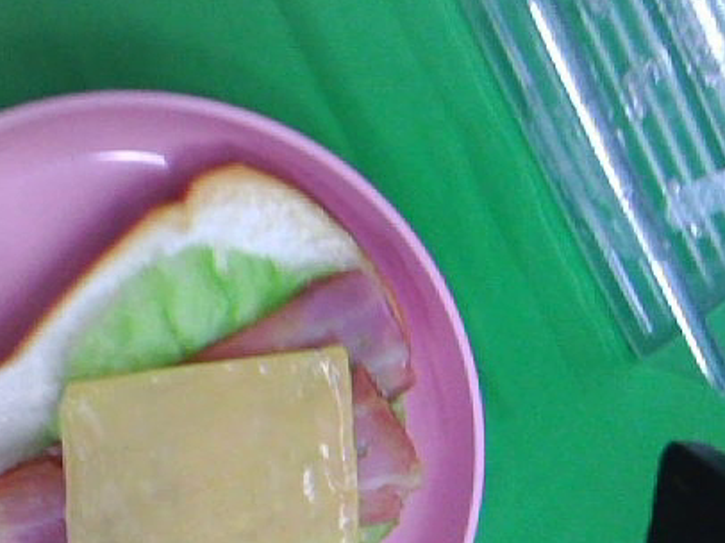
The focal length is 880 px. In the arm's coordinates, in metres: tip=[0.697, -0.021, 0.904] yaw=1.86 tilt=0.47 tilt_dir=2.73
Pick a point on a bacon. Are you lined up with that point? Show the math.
Bacon: pixel (11, 522)
Spot straight below the gripper: (140, 385)
Gap right in the image ≈ -0.033 m
Gap up in the image ≈ -0.036 m
Image right, in the arm's axes = (cos(yaw), sin(yaw)) = (cos(1.86), sin(1.86)) = (-0.285, 0.958)
Image up, in the arm's axes = (-sin(yaw), cos(yaw)) = (-0.958, -0.285)
Move = gap right * image right + gap up * image up = -0.033 * (-0.285, 0.958) + (-0.036) * (-0.958, -0.285) = (0.044, -0.021) m
New position = tip + move = (0.697, -0.021) + (0.044, -0.021) = (0.741, -0.042) m
Distance to move = sqrt(0.044^2 + (-0.021)^2) = 0.049 m
Lined up (within 0.02 m)? 0.049 >= 0.02, so no
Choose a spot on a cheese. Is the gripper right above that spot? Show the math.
Cheese: pixel (215, 497)
Spot straight below the gripper: (140, 385)
Gap right in the image ≈ 0.022 m
Gap up in the image ≈ -0.033 m
Image right, in the arm's axes = (cos(yaw), sin(yaw)) = (cos(1.86), sin(1.86)) = (-0.285, 0.958)
Image up, in the arm's axes = (-sin(yaw), cos(yaw)) = (-0.958, -0.285)
Move = gap right * image right + gap up * image up = 0.022 * (-0.285, 0.958) + (-0.033) * (-0.958, -0.285) = (0.025, 0.030) m
New position = tip + move = (0.697, -0.021) + (0.025, 0.030) = (0.722, 0.009) m
Distance to move = sqrt(0.025^2 + 0.030^2) = 0.039 m
Lined up (within 0.02 m)? 0.039 >= 0.02, so no
